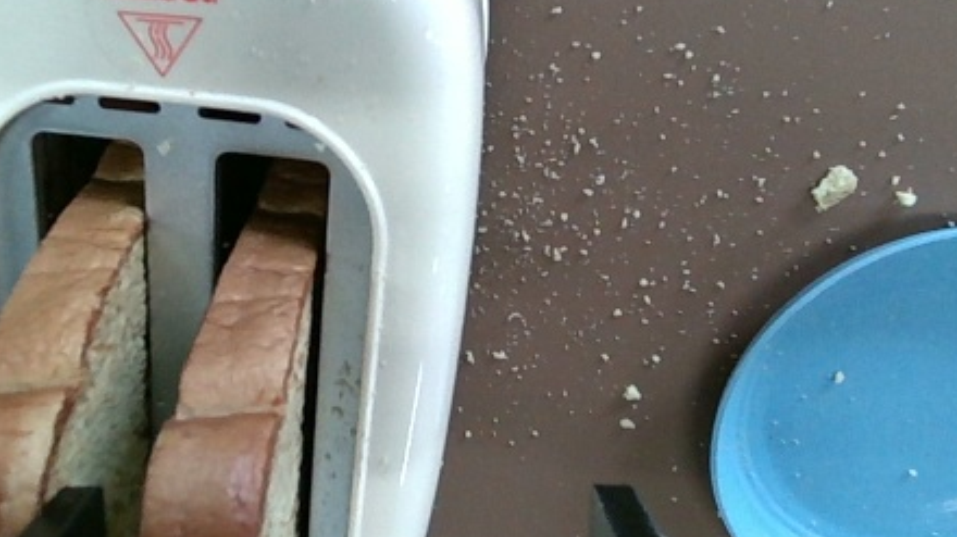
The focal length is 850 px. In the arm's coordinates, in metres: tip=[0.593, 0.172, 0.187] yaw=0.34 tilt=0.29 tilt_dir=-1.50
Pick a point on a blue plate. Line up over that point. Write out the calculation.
Blue plate: pixel (901, 455)
Going straight down, the gripper lands at: (369, 406)
Error right in the picture ≈ 0.216 m
Error up in the picture ≈ -0.130 m
Picture right, in the arm's axes = (cos(yaw), sin(yaw)) = (cos(0.34), sin(0.34)) = (0.943, 0.333)
Picture up, in the arm's axes = (-sin(yaw), cos(yaw)) = (-0.333, 0.943)
Move = error right × picture right + error up × picture up = 0.216 × (0.943, 0.333) + (-0.130) × (-0.333, 0.943) = (0.247, -0.051) m
Target = tip + move = (0.593, 0.172) + (0.247, -0.051) = (0.840, 0.121) m
Distance to move = √(0.247² + (-0.051)²) = 0.252 m
Lined up before the move (within 0.02 m)? 0.252 ≥ 0.02, so no
